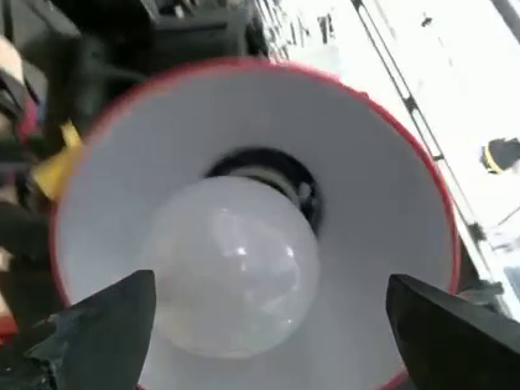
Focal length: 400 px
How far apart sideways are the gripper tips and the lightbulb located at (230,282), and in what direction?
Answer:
My estimate is 0.5 in left.
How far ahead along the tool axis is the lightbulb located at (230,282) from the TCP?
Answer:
About 0.4 in along the axis.
